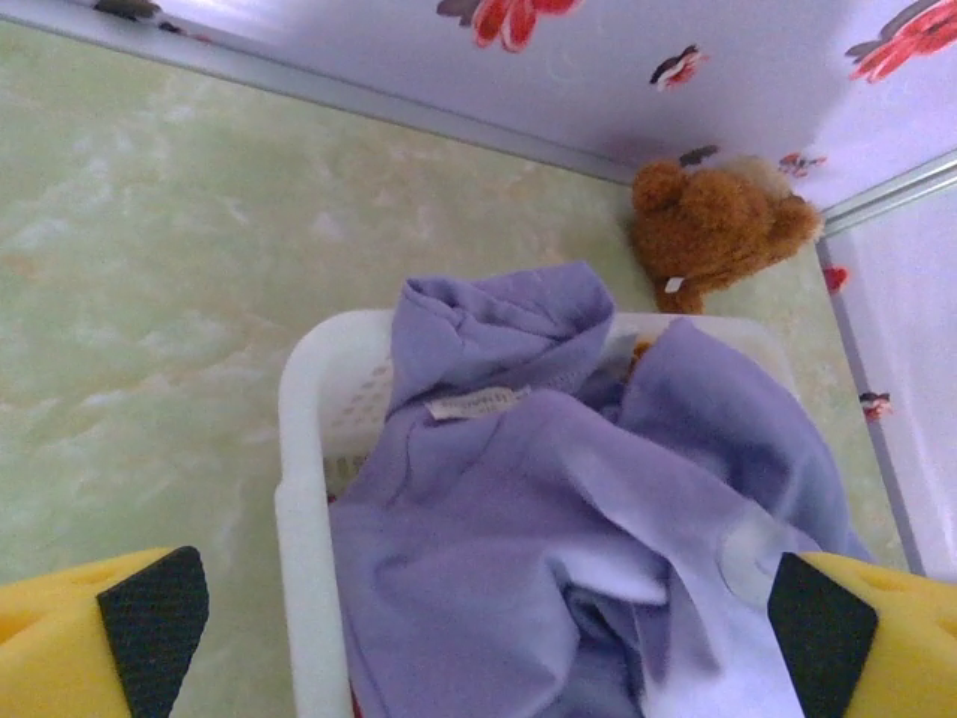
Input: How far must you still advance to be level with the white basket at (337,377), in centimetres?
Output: Approximately 13 centimetres.
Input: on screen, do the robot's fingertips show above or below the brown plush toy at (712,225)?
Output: Below.
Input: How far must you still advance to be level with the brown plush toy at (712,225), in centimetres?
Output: Approximately 37 centimetres.
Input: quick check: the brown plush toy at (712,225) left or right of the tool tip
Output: Right.
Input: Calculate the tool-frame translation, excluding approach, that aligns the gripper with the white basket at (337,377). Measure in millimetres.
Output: 58 millimetres left, 45 millimetres down.
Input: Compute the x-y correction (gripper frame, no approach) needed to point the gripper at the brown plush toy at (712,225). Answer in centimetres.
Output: 17 centimetres right, 6 centimetres down.
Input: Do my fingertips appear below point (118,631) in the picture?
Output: No.
